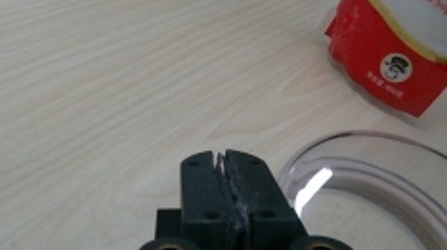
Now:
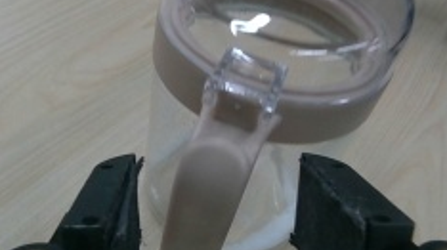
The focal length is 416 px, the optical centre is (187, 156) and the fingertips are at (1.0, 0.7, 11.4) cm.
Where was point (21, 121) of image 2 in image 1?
out of view
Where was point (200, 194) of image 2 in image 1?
out of view
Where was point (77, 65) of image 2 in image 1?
[137, 185]
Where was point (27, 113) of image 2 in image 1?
[81, 247]
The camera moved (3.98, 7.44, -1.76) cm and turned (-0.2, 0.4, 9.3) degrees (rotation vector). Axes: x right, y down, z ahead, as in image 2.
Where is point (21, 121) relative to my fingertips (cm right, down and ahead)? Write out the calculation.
Match in image 1: out of view, so can't triangulate
Estimated depth: about 21.7 cm
Right of the camera = (x - centre x) * depth / focal length = (21 - 187) * 21.7 / 416 = -8.7 cm
Down from the camera = (y - centre y) * depth / focal length = (121 - 156) * 21.7 / 416 = -1.8 cm
From the fingertips = (right, down, depth) - fingertips = (-8.7, -1.8, 21.7) - (1.0, 0.7, 11.4) = (-9.7, -2.5, 10.3) cm
If I closed now, would that point be between the fingertips? no
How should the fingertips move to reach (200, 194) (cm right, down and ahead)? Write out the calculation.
Match in image 1: out of view, so can't triangulate
Estimated depth: about 8.4 cm
Right of the camera = (x - centre x) * depth / focal length = (200 - 187) * 8.4 / 416 = 0.3 cm
Down from the camera = (y - centre y) * depth / focal length = (194 - 156) * 8.4 / 416 = 0.8 cm
From the fingertips = (right, down, depth) - fingertips = (0.3, 0.8, 8.4) - (1.0, 0.7, 11.4) = (-0.7, 0.1, -3.0) cm
If I closed now, would that point be between the fingertips? maybe
